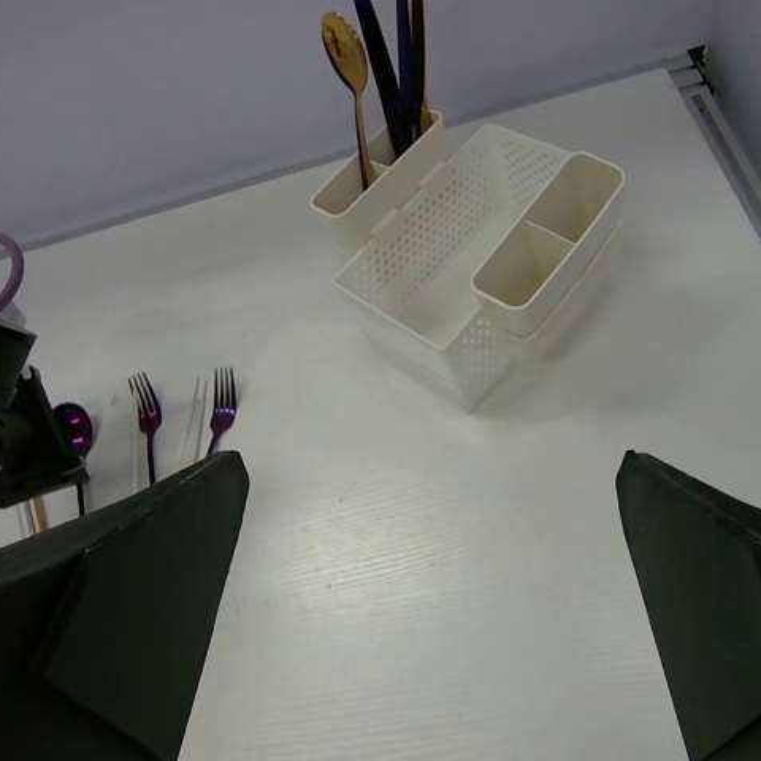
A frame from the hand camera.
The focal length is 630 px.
What is the remaining forward travel for the fingers to reach the white organizer at column 406, row 284, in cm? Just the number.
34.5
Would moving the gripper 20 cm in its pointing direction leave it still before the gold spoon at column 343, row 46?
Yes.
Please report the left/right offset of the gold spoon at column 343, row 46 from the gripper. Measure in cm. Just the number. Positive means right.
-6.5
Relative to where the hand is now, is the white organizer at column 406, row 284 left or right?
left
